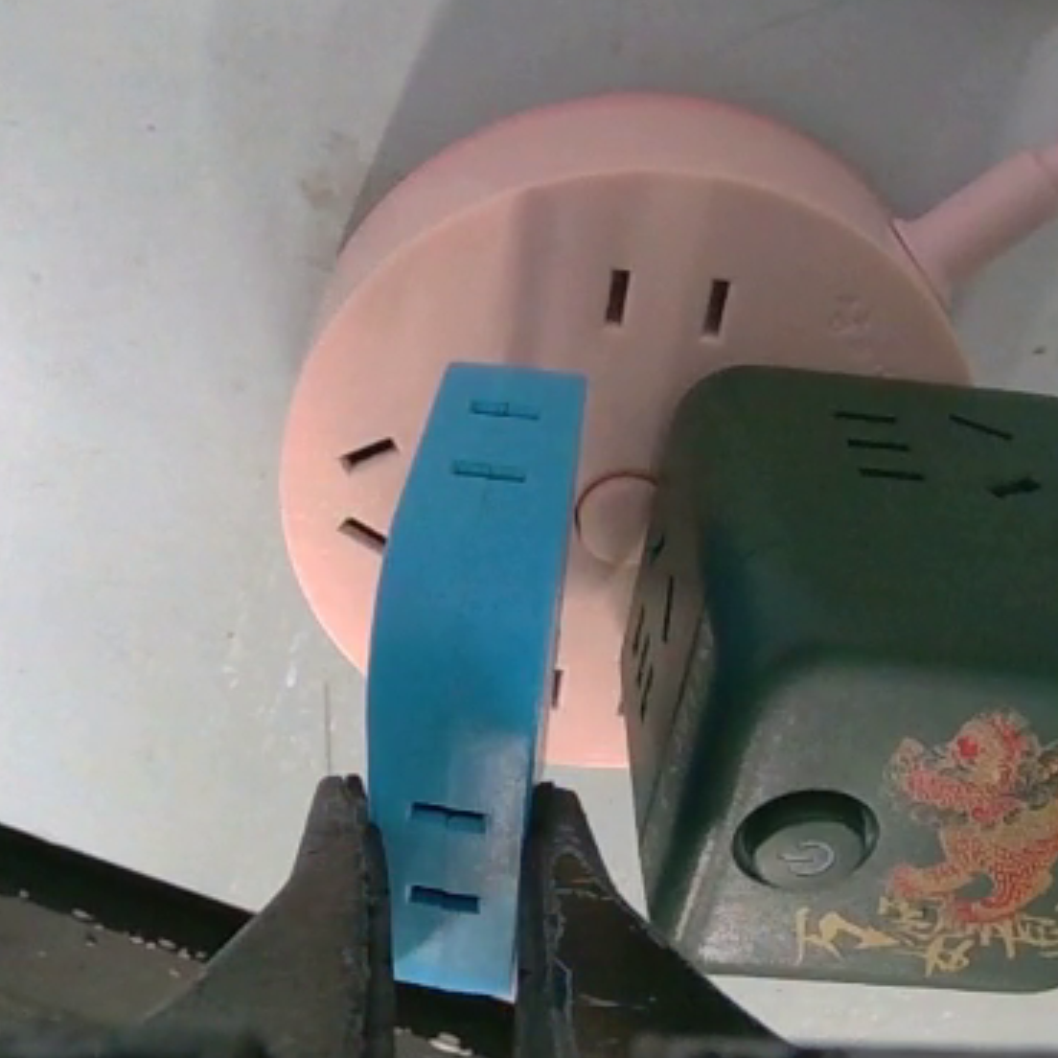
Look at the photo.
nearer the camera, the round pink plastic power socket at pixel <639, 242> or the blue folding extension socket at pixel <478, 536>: The blue folding extension socket
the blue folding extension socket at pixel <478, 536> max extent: 7 cm
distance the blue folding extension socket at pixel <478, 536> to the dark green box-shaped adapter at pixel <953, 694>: 5 cm
